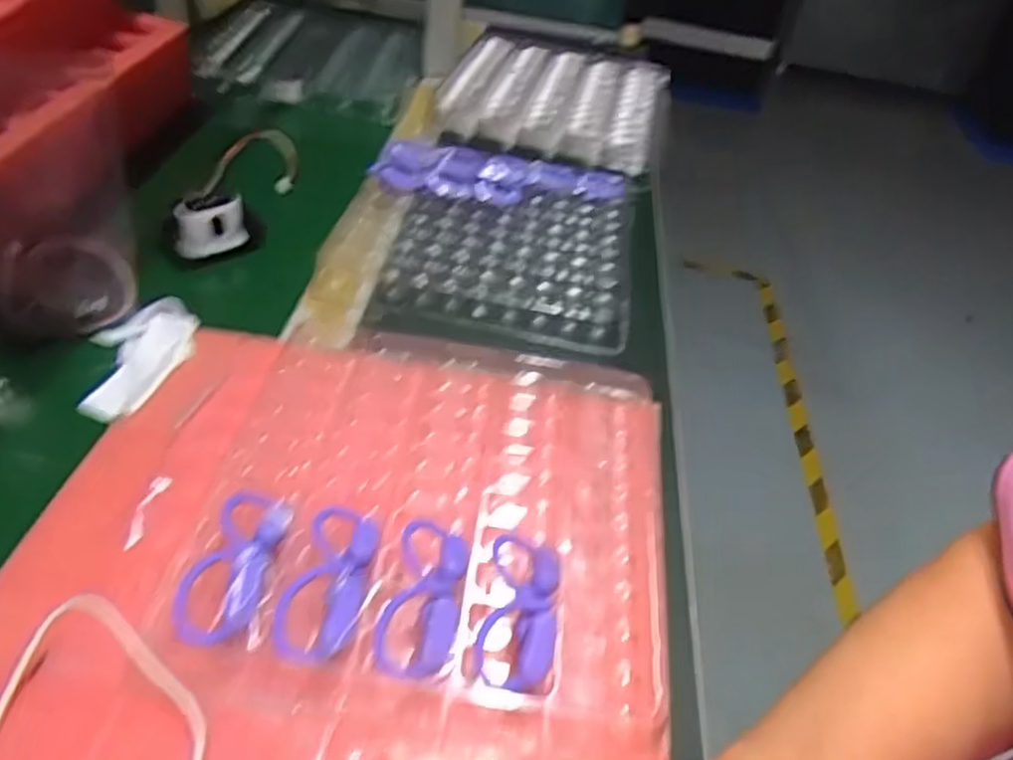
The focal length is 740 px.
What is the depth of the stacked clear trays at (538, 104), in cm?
87.7
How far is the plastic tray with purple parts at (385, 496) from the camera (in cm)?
43.1
